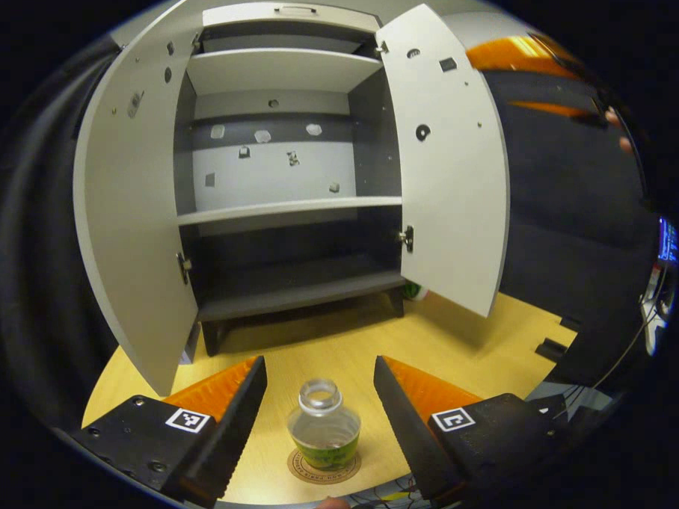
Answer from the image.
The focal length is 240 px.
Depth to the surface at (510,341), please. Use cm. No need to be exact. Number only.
40
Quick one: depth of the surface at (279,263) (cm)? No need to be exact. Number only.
65
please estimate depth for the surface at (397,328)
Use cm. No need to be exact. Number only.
51
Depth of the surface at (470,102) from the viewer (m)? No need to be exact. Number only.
0.26
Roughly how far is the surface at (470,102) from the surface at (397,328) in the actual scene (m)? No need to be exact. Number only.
0.53
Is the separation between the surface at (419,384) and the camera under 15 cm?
Yes.
